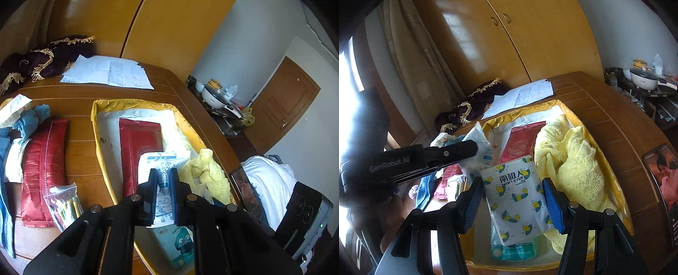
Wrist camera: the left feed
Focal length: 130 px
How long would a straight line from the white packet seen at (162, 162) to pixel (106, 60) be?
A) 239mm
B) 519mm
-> B
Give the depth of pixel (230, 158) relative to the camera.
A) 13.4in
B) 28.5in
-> A
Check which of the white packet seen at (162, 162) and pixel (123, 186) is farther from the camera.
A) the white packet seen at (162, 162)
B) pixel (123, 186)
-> B
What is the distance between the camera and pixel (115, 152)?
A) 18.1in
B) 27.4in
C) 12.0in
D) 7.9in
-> D
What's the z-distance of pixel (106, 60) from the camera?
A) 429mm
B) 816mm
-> A
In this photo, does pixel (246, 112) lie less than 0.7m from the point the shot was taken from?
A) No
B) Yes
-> A
